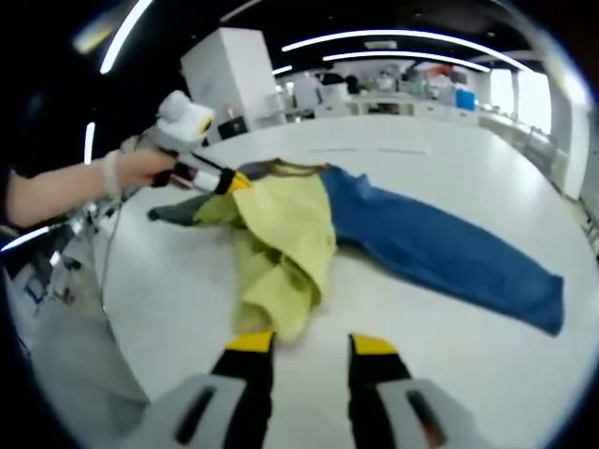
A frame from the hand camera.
When you look at this picture and think about how far things are from the camera, which would you say is nearer, the spot at pixel 416,101 or the spot at pixel 191,360? Reply in plain English.
Answer:
The spot at pixel 191,360.
Depth estimate for the tall white cabinet @ 234,79, please. Reply in plain English.
Answer:
Maybe 71.2 inches.
From where this photo was taken, how far away is the spot at pixel 276,214? Reply in plain English.
Answer:
9.0 inches from the camera.
